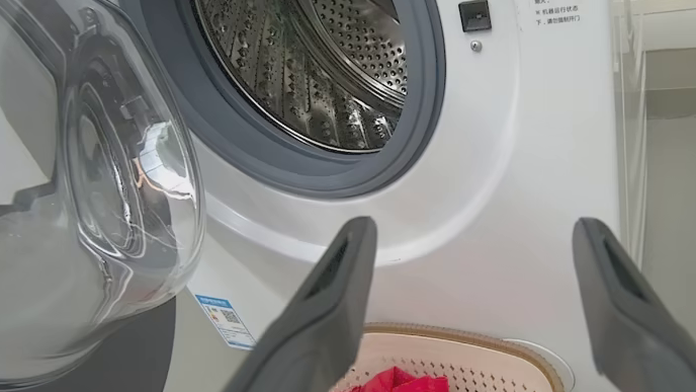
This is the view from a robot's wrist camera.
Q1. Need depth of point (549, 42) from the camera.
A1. approximately 32.3 cm

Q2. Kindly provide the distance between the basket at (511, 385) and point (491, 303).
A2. approximately 9.1 cm

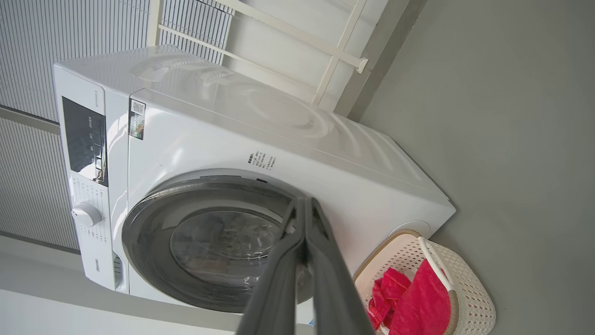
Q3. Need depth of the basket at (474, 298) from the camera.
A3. approximately 38.3 cm

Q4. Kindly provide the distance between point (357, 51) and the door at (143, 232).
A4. approximately 136.5 cm

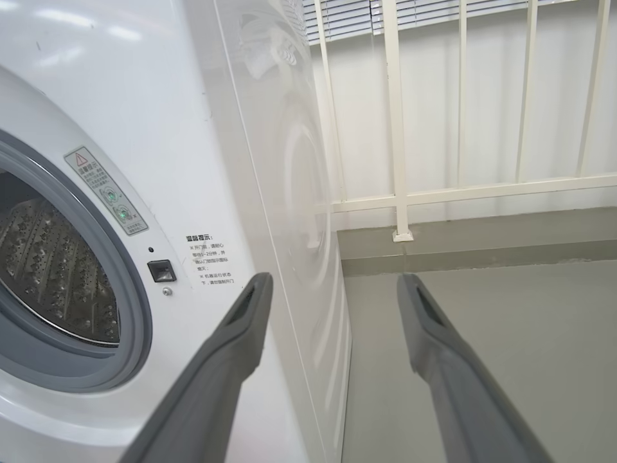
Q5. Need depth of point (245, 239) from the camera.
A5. approximately 25.9 cm

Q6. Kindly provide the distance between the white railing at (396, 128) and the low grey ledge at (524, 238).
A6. approximately 58.7 cm

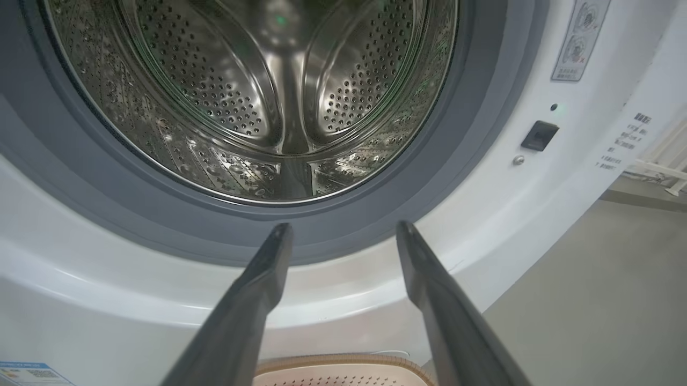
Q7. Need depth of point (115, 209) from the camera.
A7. approximately 19.4 cm

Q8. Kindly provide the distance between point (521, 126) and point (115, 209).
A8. approximately 31.2 cm

